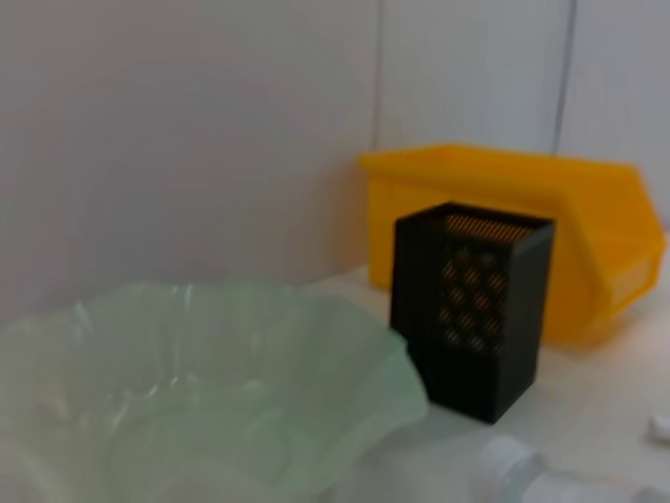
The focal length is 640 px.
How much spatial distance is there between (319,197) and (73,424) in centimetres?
30.2

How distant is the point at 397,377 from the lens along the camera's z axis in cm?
32.9

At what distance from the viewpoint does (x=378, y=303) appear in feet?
1.809

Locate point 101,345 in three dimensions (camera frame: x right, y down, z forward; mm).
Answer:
(-128, 51, 363)

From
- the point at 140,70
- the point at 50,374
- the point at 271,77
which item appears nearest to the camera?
the point at 50,374

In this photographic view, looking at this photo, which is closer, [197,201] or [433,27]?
[197,201]

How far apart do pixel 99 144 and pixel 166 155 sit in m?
0.050

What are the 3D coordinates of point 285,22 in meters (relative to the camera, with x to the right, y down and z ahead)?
(-0.034, -0.182, 0.504)

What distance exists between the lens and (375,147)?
0.616m

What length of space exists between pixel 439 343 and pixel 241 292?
4.89 inches

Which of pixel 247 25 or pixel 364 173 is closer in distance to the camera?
pixel 247 25

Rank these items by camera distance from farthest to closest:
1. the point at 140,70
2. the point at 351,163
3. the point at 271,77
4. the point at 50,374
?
1. the point at 351,163
2. the point at 271,77
3. the point at 140,70
4. the point at 50,374

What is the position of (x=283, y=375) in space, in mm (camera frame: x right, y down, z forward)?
(-27, 72, 379)

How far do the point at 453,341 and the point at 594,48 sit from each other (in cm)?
59.7

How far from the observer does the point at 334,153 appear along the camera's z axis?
0.575m

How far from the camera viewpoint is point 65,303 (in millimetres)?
415

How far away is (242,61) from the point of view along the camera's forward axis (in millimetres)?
481

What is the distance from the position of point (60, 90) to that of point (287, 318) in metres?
0.193

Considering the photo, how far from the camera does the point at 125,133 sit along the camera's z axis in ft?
1.384

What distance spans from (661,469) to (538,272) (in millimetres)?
123

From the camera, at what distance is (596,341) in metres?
0.508

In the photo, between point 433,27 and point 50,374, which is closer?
point 50,374

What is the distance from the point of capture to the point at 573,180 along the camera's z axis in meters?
0.563
